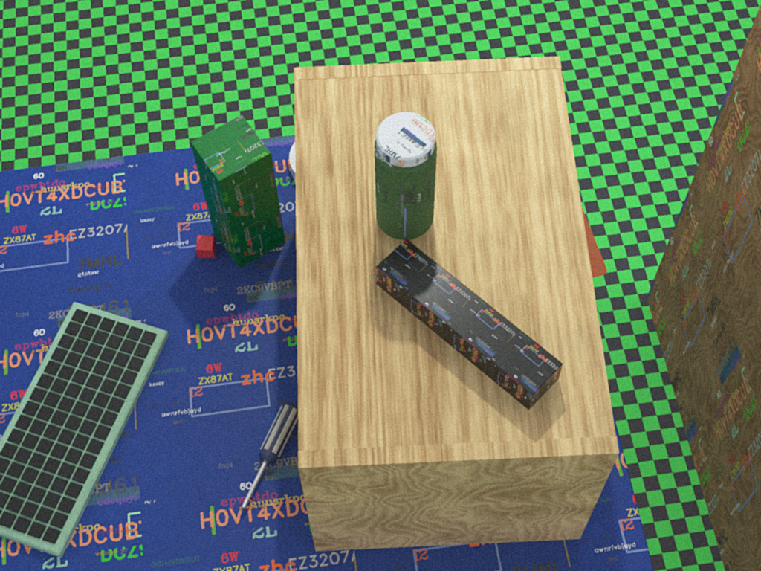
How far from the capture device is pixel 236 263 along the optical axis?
1.54 meters

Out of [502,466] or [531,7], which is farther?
[531,7]

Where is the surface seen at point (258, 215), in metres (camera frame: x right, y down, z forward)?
(-0.151, -0.086, 1.468)

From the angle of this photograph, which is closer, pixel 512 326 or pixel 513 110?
pixel 512 326

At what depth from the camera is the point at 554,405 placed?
114.6cm

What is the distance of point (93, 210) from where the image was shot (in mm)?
1585

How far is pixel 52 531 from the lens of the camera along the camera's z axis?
1.35 metres

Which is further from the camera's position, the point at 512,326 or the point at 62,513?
the point at 62,513

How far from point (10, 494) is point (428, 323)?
55.9 centimetres

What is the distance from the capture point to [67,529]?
135.9 cm

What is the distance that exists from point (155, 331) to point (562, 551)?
0.56 metres

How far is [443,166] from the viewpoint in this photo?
128.2cm

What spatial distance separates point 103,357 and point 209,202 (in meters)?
0.23

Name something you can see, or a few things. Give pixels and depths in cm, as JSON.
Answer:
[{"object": "jar", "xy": [405, 175], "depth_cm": 112.7}, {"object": "box", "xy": [468, 323], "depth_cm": 114.8}]

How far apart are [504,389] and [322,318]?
0.20 meters

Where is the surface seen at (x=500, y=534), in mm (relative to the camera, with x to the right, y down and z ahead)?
(135, 281, 1334)

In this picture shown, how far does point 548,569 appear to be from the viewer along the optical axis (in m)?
1.34

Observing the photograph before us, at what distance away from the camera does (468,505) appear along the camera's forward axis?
123.6 cm
